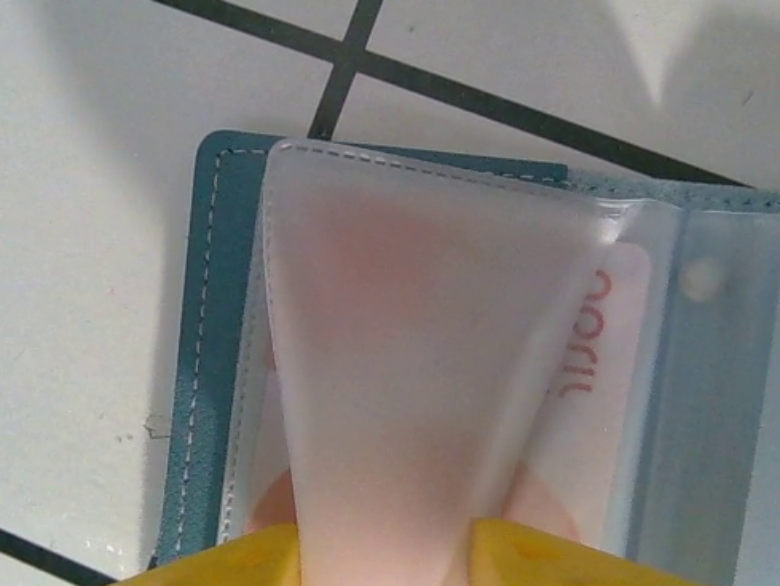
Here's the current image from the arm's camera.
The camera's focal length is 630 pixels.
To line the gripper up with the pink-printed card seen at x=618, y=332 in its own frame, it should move 35 millimetres right and 28 millimetres up.
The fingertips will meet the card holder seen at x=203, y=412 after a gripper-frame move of 30 millimetres left, 13 millimetres up and 18 millimetres forward.
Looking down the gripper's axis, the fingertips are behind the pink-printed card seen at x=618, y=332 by 17 millimetres.
